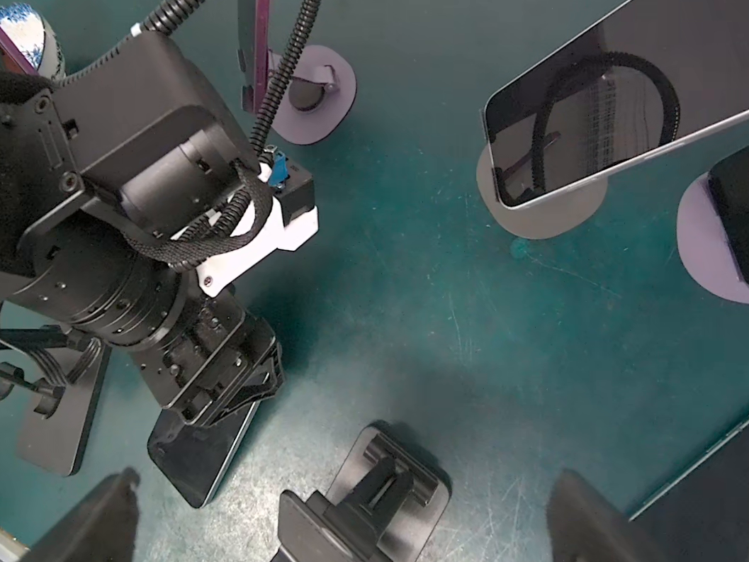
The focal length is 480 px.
If I'm looking through this camera, how far away is the phone at (202, 458)? (Unit: meters) Number only.
0.38
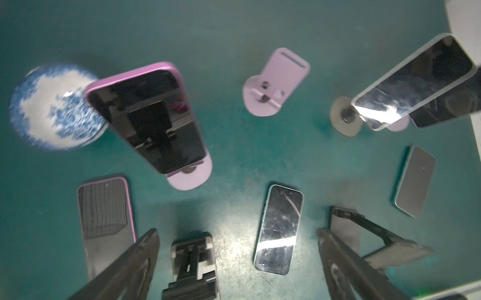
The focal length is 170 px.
If I'm looking through this camera, how far away is the blue-and-white porcelain bowl at (51, 106)? (Unit: meters) Number only.
0.26
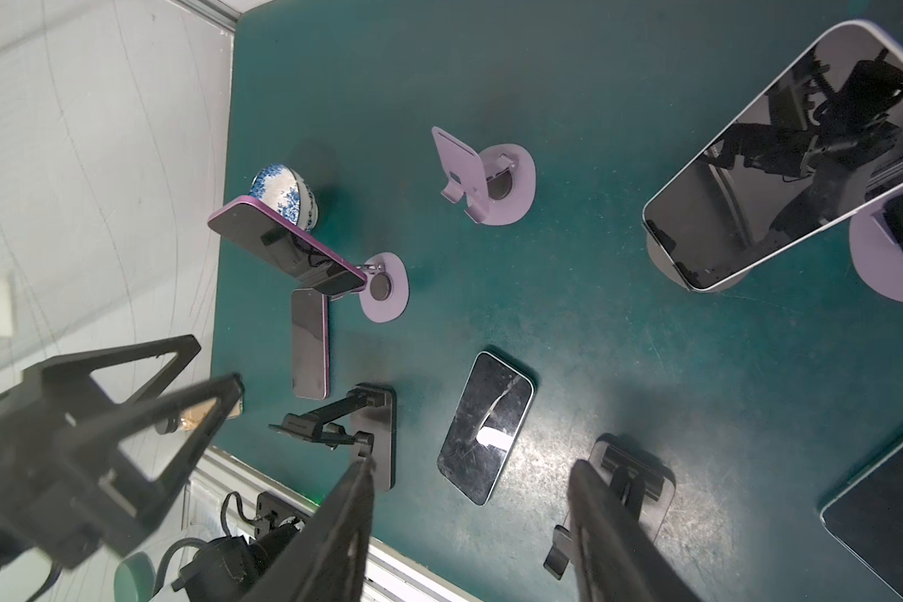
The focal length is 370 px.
If I'm looking through this camera, how far away is the silver-edged phone at (804, 156)? (Unit: meters) Number only.
0.20
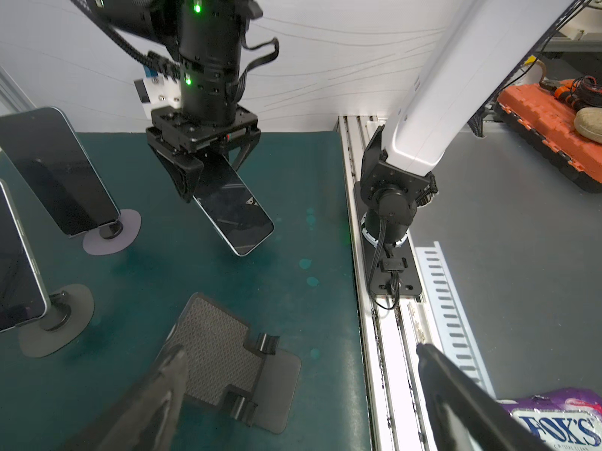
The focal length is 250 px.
If I'm looking through this camera, how far away is the bare phone stand at (219, 347)? (Unit: meters) Number only.
0.22
